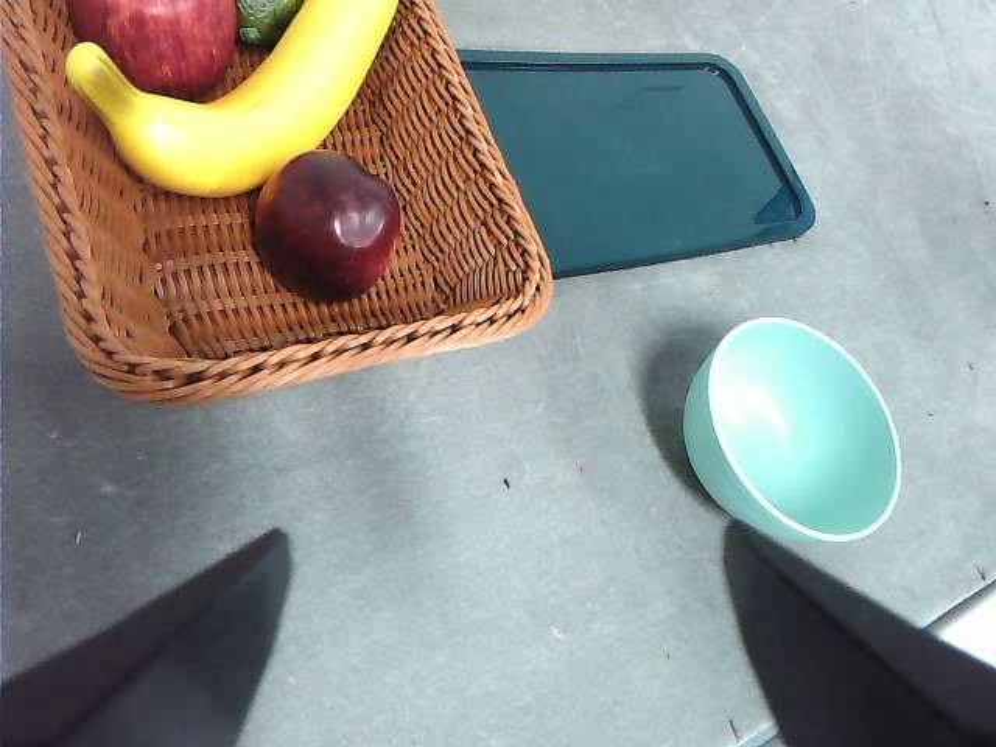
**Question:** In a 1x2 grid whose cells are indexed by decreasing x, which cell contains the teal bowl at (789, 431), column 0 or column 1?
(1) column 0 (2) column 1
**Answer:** (1)

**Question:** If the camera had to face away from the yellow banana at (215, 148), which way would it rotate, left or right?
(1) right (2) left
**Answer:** (1)

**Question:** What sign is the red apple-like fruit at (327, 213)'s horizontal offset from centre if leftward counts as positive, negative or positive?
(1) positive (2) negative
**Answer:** (1)

